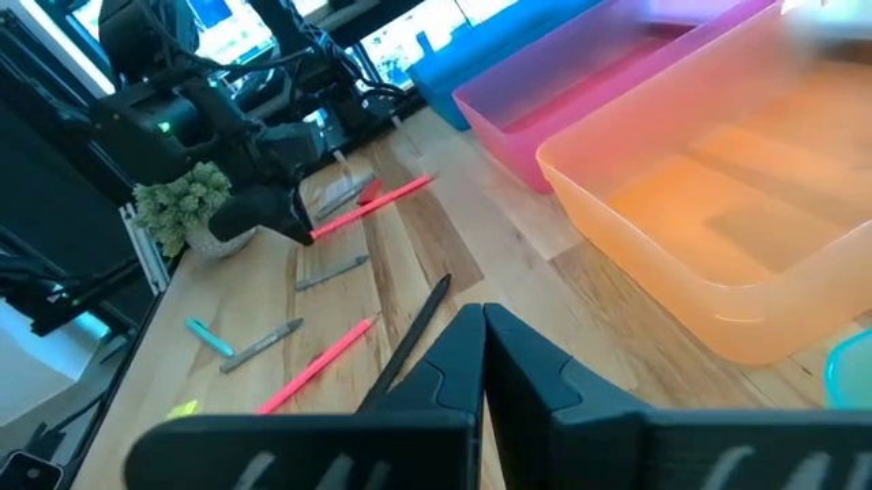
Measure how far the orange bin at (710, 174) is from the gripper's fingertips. approx. 28.1 centimetres
